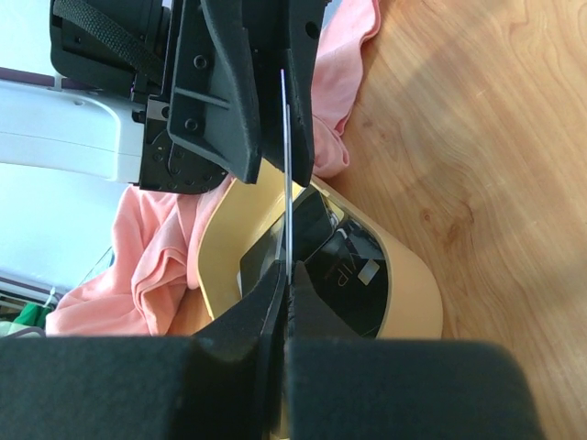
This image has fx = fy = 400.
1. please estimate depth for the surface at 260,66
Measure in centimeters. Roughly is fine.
18
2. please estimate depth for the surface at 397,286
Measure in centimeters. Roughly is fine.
14
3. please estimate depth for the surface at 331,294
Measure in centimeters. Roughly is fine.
19
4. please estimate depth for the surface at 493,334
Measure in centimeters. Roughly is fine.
15
